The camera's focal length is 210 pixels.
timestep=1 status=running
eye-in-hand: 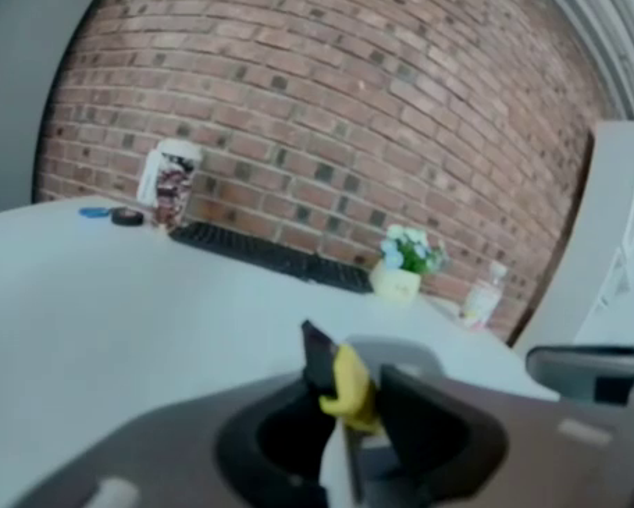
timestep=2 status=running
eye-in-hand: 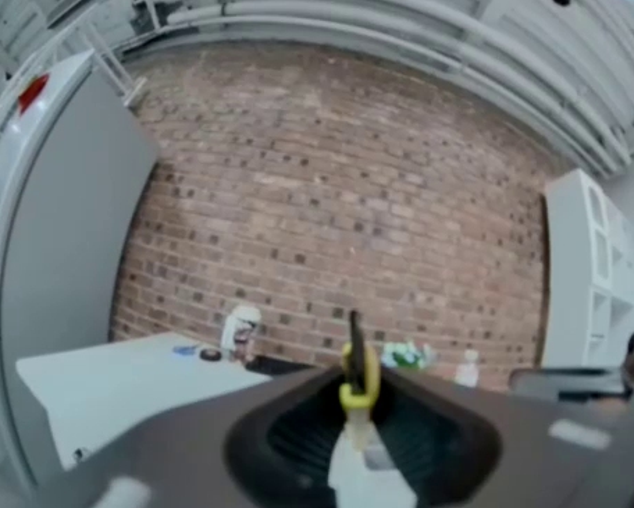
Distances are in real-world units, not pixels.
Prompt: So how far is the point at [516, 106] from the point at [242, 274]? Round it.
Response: Best guess: 2.06 metres.

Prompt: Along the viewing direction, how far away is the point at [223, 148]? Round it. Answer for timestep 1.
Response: About 0.47 metres from the camera.

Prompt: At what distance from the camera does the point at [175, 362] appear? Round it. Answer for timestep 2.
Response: That's 0.51 metres.

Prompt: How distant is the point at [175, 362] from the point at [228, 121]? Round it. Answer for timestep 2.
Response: 1.00 metres

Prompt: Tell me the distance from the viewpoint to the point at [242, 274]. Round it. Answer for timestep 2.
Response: Estimated at 0.78 metres.

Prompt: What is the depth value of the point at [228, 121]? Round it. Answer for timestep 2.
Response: Estimated at 0.91 metres.

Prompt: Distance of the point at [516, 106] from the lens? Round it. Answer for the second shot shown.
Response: Estimated at 0.92 metres.

